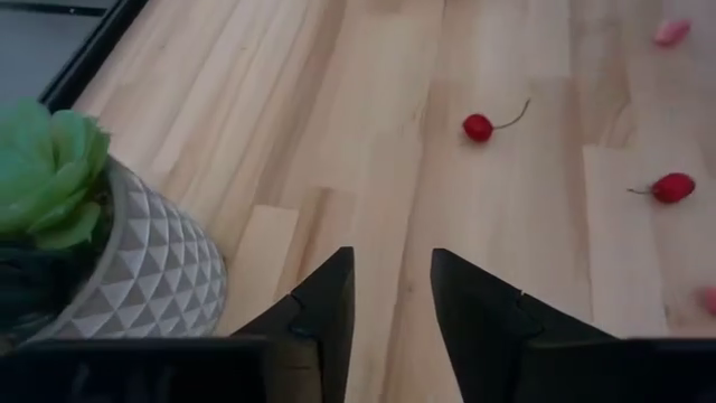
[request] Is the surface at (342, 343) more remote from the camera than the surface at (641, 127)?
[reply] no
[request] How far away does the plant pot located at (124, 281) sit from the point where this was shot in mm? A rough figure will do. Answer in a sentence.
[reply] The plant pot located at (124, 281) sits about 179 mm away.
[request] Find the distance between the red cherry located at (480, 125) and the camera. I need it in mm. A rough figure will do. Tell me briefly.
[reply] Somewhere near 316 mm.
